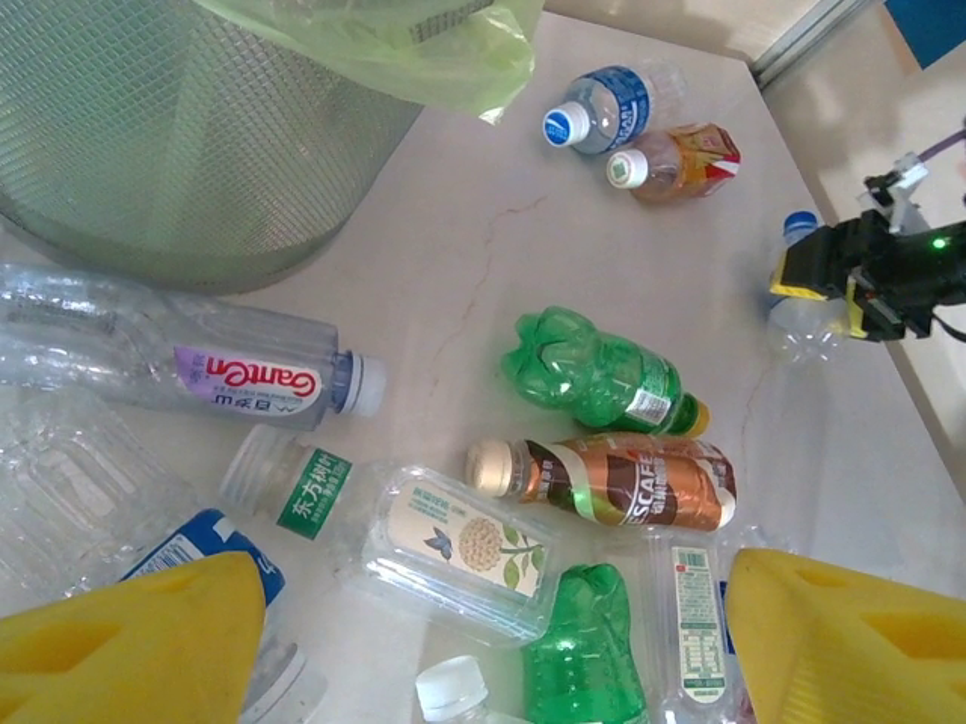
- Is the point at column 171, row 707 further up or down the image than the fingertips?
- down
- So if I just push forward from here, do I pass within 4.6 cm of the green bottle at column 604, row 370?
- no
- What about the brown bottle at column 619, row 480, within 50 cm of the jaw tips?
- yes
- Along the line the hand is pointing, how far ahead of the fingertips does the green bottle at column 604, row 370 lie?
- 24.9 cm
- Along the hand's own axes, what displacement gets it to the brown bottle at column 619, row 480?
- right by 7.4 cm, down by 13.6 cm, forward by 20.6 cm
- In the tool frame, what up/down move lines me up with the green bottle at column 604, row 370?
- down by 8.7 cm
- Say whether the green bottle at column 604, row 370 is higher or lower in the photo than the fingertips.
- higher
